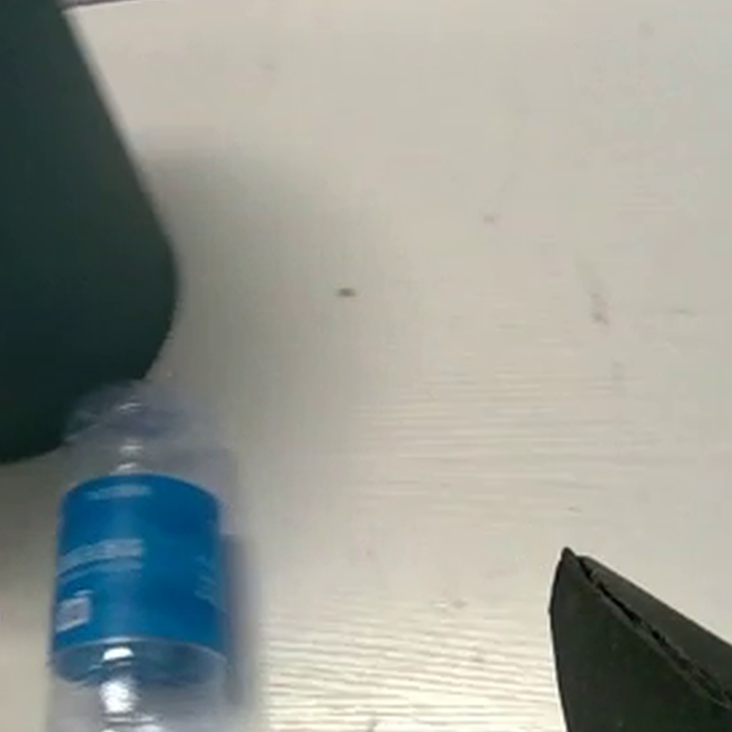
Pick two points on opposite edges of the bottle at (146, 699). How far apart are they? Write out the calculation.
Real span ≈ 6.2 cm
Edge pixels: (52, 699), (225, 699)
Span in pixels = 225 - 52 = 173 px
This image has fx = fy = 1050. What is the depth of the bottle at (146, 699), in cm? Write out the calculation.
Depth = focal length × real span / span in pixels = 1050 × 6.2 / 173 = 37.6 cm
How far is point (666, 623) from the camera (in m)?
0.12
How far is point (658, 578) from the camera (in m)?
0.38
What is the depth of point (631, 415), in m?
0.41
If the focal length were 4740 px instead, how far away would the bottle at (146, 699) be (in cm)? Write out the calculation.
Depth = focal length × real span / span in pixels = 4740 × 6.2 / 173 = 169.9 cm
